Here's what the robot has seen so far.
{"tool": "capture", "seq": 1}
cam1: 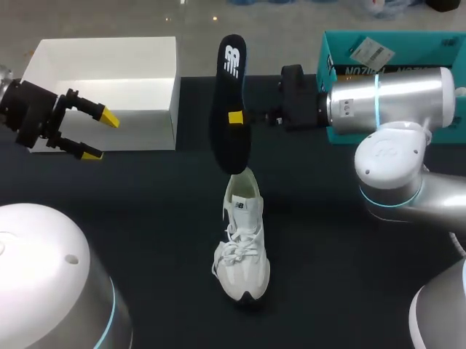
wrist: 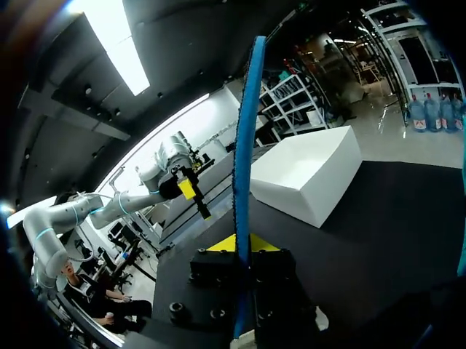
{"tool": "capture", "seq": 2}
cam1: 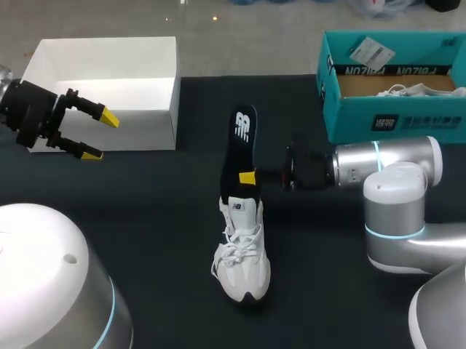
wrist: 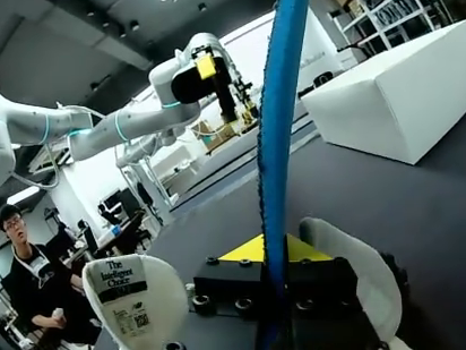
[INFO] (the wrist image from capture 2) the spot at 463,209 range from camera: 0.15 m.
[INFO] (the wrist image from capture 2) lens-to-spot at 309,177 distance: 0.49 m.
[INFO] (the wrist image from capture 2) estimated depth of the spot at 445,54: 0.22 m.
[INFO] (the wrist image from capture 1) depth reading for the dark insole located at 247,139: 0.07 m.
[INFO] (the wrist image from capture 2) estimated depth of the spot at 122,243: 1.75 m.
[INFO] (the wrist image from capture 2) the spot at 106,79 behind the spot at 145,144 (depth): 2.76 m.
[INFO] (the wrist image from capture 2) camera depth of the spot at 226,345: 0.06 m.
